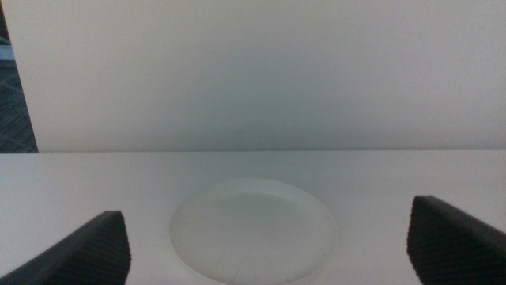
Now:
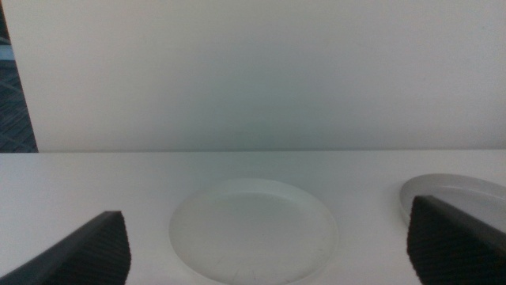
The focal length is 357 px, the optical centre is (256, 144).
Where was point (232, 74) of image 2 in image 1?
[232, 74]
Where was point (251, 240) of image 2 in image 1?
[251, 240]
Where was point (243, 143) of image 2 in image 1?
[243, 143]
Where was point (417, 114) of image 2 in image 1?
[418, 114]
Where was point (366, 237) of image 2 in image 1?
[367, 237]
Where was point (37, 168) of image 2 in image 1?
[37, 168]
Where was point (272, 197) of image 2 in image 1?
[272, 197]
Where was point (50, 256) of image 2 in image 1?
on the gripper
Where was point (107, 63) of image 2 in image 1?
[107, 63]
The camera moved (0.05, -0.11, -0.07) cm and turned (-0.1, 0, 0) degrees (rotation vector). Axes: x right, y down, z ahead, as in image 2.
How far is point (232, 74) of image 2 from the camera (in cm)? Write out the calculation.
In image 1: (232, 74)
Lens distortion: small
With the camera's turn undone = (232, 74) rotated by (0.1, 0, 0) degrees = (232, 73)
Parallax in y = 73 − 74 = -1 px, too small to triangulate
Depth ≈ 59.5 cm
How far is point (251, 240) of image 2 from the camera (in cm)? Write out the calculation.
In image 1: (251, 240)
Lens distortion: small
With the camera's turn undone = (251, 240) rotated by (0.1, 0, 0) degrees = (251, 239)
Parallax in y = 239 − 240 = -1 px, too small to triangulate
Depth ≈ 39.4 cm
